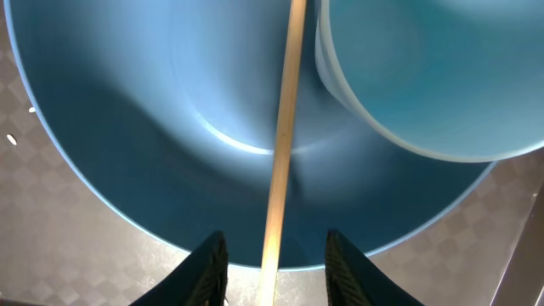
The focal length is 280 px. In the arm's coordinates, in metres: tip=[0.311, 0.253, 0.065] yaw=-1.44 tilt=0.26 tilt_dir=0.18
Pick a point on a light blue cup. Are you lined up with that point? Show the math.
Light blue cup: pixel (431, 63)
Going straight down, the gripper lands at: (269, 227)
Gap right in the image ≈ 0.079 m
Gap up in the image ≈ 0.072 m
Image right, in the arm's axes = (cos(yaw), sin(yaw)) = (cos(-1.44), sin(-1.44)) = (0.130, -0.991)
Image up, in the arm's axes = (-sin(yaw), cos(yaw)) = (0.991, 0.130)
Move = gap right × image right + gap up × image up = 0.079 × (0.130, -0.991) + 0.072 × (0.991, 0.130) = (0.082, -0.069) m
Target = tip + move = (0.311, 0.253) + (0.082, -0.069) = (0.393, 0.184) m
Length of the move = √(0.082² + (-0.069)²) = 0.107 m
Lined up (within 0.02 m)? 0.107 ≥ 0.02, so no
